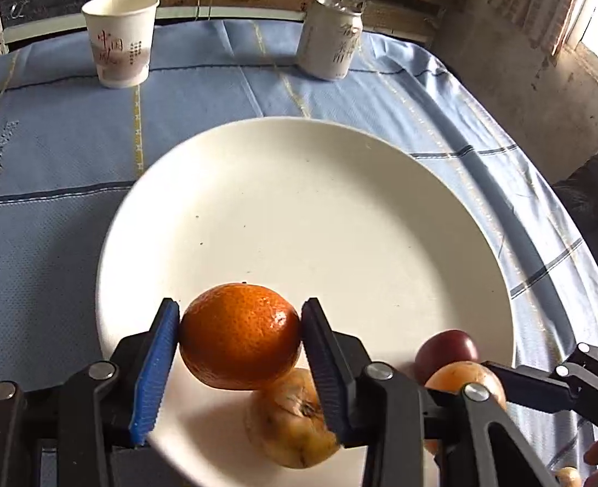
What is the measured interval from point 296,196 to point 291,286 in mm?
68

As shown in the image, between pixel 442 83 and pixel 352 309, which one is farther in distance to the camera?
pixel 442 83

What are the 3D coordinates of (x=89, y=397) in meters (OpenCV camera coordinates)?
(-0.046, 0.037, 0.061)

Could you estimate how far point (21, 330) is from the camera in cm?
13.4

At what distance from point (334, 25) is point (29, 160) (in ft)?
1.04

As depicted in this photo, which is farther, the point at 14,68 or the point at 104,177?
the point at 14,68

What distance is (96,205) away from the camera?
7.54 inches

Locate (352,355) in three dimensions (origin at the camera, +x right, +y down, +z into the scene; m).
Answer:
(0.016, 0.032, 0.092)

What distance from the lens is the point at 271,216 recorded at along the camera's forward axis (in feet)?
0.72

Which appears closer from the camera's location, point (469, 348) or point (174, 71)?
point (469, 348)

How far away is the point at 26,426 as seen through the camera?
0.05m

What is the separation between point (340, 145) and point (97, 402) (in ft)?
0.76

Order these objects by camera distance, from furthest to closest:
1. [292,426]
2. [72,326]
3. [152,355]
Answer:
[72,326], [292,426], [152,355]

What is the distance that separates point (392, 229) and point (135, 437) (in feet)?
0.73

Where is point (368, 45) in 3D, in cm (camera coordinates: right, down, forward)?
(11.7, -29.5, 44.5)

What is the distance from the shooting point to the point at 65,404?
5.6 cm

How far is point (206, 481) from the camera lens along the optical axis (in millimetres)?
103

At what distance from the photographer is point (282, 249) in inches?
8.29

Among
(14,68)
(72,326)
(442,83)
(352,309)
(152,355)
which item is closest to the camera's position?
(152,355)

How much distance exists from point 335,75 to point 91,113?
0.870 feet

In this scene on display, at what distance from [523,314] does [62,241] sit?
364 millimetres

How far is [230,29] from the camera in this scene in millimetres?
366

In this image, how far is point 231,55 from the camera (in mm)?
339
